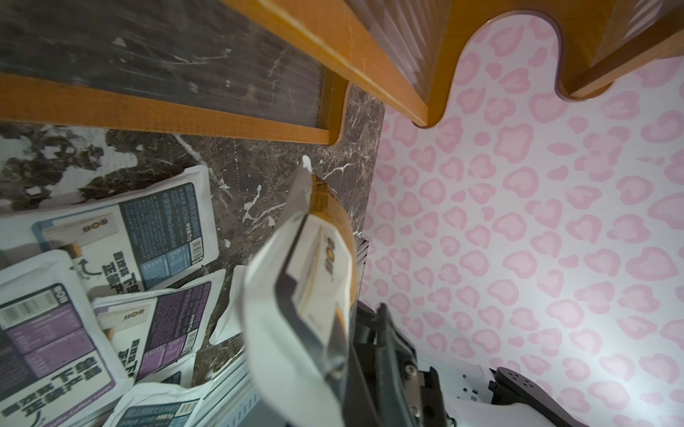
(1) I wonder if point <165, 47> is further away from the camera than point <445, 238>.
Solution: no
(2) I wonder if point <203, 140> is further away from the camera than point <376, 226>.
Solution: no
(3) I wonder if point <589, 407> is further away from the camera than point <593, 143>.
Solution: yes
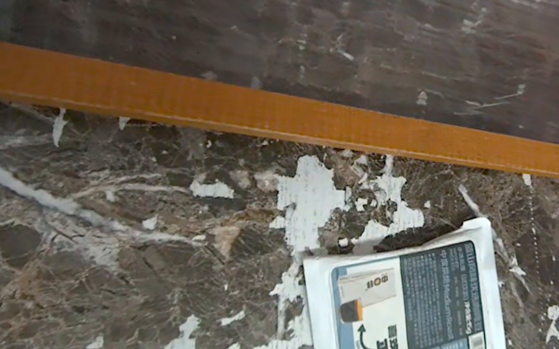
(4) I wonder if point <381, 333> is further away from the camera than point <451, 24>.
Solution: no
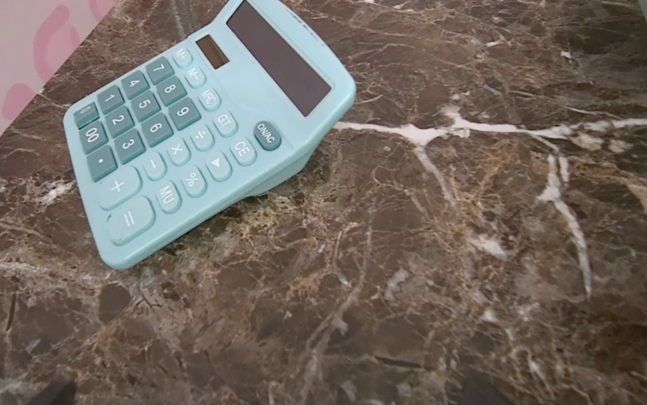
(5) I wonder if point <339, 186> is further away from the camera than point <443, 41>.
Solution: no
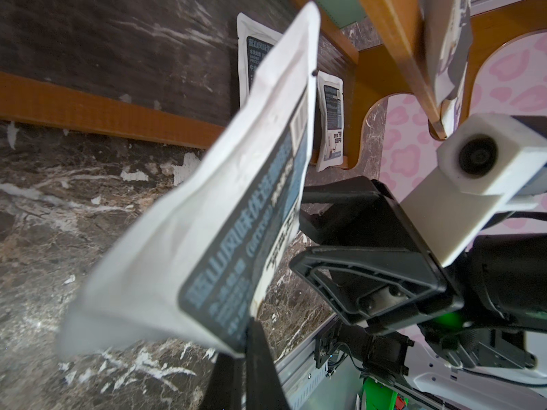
(6) I wonder if point <303, 275> is further away from the camera than point <85, 126>.
Solution: yes
